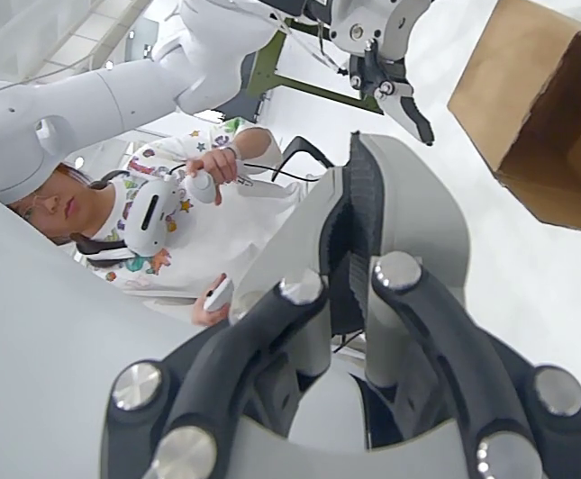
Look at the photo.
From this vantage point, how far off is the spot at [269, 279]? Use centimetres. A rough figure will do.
9 cm or so.

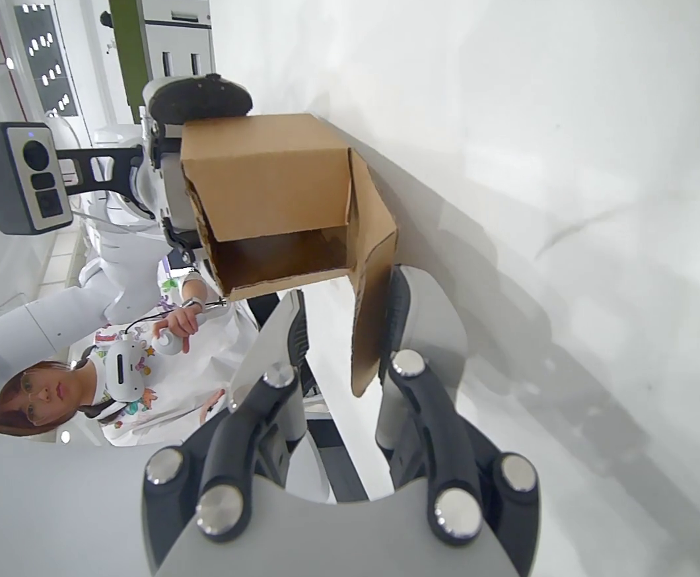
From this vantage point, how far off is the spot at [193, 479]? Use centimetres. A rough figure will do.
6 cm or so.

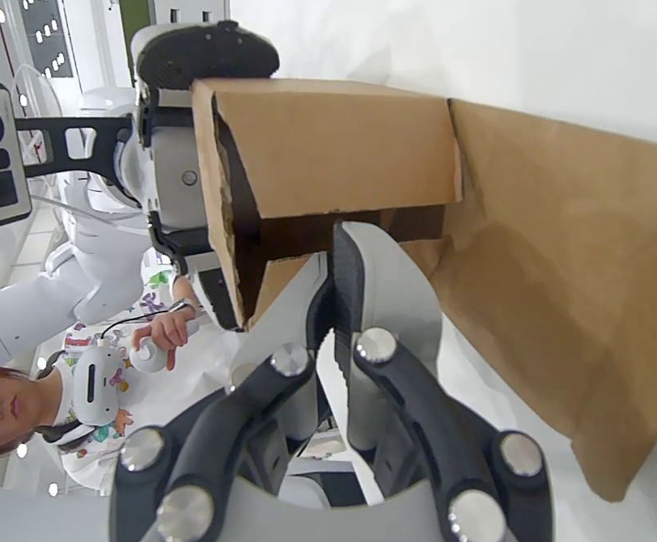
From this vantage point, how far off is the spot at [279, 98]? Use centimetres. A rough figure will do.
11 cm or so.

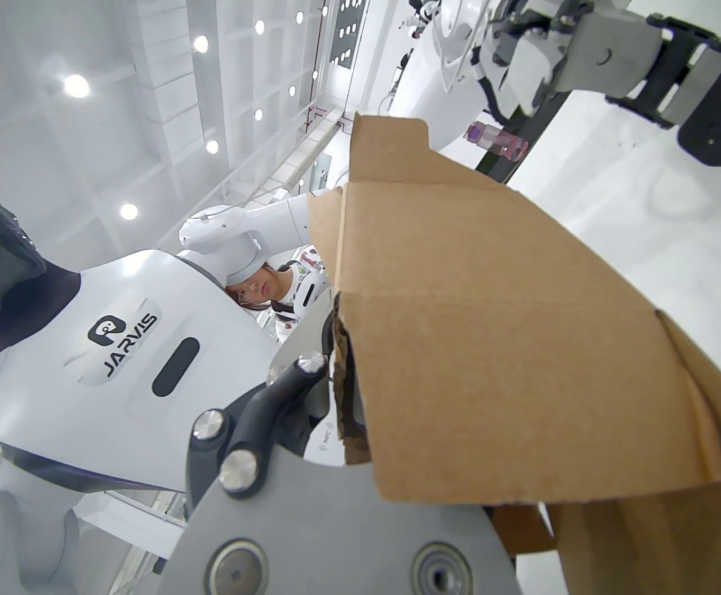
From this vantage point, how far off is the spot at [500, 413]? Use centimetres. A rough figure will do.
5 cm or so.

